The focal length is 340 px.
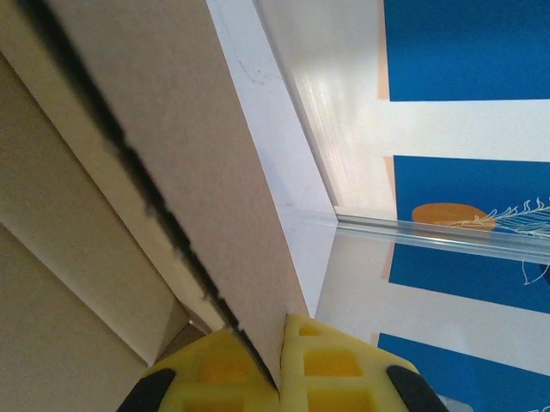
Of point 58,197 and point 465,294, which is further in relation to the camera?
point 465,294

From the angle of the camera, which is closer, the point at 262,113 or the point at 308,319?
the point at 308,319

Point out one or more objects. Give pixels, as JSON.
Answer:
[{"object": "paper box", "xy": [198, 154]}]

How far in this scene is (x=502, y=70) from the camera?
15.10 inches

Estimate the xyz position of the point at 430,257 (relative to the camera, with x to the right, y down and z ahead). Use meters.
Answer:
(0.348, 0.116, 0.753)

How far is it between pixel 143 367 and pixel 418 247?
656mm

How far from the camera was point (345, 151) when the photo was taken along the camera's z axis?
603 mm

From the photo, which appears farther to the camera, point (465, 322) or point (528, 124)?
point (465, 322)

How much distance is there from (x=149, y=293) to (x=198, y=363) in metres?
0.230

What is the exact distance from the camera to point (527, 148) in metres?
0.475

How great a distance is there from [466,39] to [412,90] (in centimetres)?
8.9

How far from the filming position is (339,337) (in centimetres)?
7.6

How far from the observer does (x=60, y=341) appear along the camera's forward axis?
0.715ft

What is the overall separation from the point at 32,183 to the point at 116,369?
0.534 ft

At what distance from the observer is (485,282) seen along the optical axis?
0.695 meters

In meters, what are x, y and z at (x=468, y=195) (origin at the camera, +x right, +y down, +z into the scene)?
(0.353, -0.019, 0.613)

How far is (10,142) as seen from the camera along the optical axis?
169mm

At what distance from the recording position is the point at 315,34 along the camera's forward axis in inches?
16.19
